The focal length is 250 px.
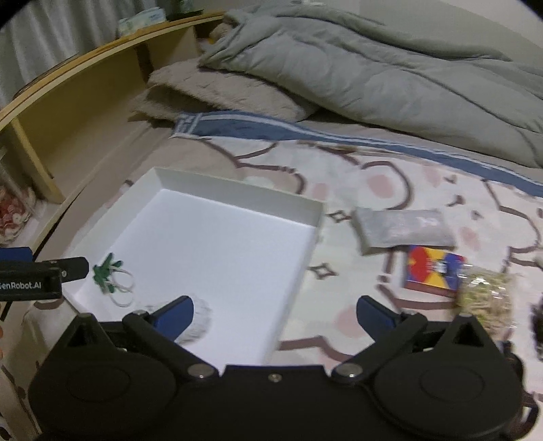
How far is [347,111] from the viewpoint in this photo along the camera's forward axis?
0.547m

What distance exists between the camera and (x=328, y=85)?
19.86 inches

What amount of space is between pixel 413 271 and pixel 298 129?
0.391 metres

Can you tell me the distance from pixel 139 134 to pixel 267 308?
24.72 inches

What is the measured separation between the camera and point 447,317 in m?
0.247

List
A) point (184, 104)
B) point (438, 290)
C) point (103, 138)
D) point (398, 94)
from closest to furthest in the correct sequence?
1. point (438, 290)
2. point (398, 94)
3. point (184, 104)
4. point (103, 138)

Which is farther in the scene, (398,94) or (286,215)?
(398,94)

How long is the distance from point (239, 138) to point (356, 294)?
40.2cm

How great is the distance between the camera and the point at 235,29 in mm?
436

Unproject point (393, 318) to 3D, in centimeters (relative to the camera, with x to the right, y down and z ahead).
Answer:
(4.7, 3.3, 9.2)

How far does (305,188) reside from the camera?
0.411m

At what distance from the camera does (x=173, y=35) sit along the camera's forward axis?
26.36 inches

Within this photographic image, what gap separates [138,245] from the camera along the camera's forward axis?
358 mm

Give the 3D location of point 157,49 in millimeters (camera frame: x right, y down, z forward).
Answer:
(-483, -751, 728)

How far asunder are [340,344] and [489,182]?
1.372ft

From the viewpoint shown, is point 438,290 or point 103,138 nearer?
point 438,290

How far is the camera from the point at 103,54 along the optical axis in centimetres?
39.6

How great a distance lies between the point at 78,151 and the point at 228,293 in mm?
769

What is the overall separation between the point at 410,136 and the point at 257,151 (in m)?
0.376

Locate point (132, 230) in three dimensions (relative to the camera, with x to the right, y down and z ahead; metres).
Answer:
(-0.244, -0.010, 0.379)

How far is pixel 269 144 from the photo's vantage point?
1.616ft

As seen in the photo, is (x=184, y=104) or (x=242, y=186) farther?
(x=184, y=104)

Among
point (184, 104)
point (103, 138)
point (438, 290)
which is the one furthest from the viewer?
point (103, 138)
